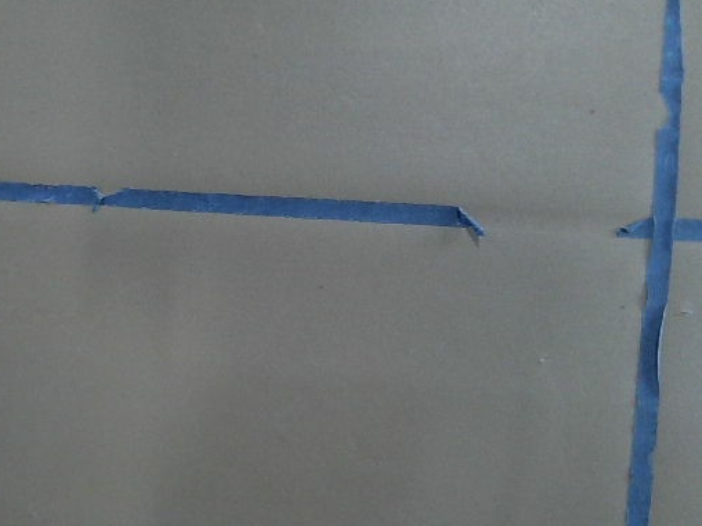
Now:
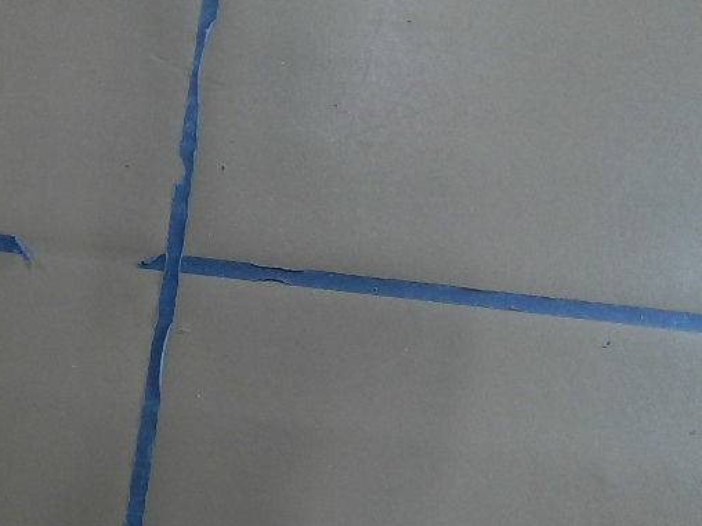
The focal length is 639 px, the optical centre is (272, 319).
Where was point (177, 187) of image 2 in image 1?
[661, 133]
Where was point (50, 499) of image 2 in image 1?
[527, 518]
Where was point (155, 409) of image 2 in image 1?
[653, 409]
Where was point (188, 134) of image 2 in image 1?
[671, 66]
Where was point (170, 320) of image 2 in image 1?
[665, 300]
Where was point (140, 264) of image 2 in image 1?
[619, 232]
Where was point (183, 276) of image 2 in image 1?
[678, 245]
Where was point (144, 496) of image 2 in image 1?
[646, 514]
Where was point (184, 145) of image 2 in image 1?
[666, 80]
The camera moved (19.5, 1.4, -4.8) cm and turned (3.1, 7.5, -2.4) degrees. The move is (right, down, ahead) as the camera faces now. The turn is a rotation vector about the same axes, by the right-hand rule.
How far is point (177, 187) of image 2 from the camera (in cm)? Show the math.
Same point in image 1: (661, 133)
Lens distortion: small
With the camera's turn undone = (661, 133) rotated by (-3.1, -7.5, 2.4) degrees = (556, 194)
Disparity in x = 556 − 177 = 379 px
Pixels from centre = 556 − 272 = 284 px
Depth = (focal length × move right − pixels from centre × move ahead) / disparity = (639 × 19.5 − 284 × (-4.8)) / 379 = (12460.5 − (-1363.2)) / 379 = 13823.7 / 379 = 36.5 cm
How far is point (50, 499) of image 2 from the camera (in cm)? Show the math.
Same point in image 1: (527, 518)
Lens distortion: small
With the camera's turn undone = (527, 518) rotated by (-3.1, -7.5, 2.4) degrees = (429, 556)
Disparity in x = 429 − 50 = 379 px
Pixels from centre = 429 − 272 = 157 px
Depth = (focal length × move right − pixels from centre × move ahead) / disparity = (639 × 19.5 − 157 × (-4.8)) / 379 = (12460.5 − (-753.6)) / 379 = 13214.1 / 379 = 34.9 cm
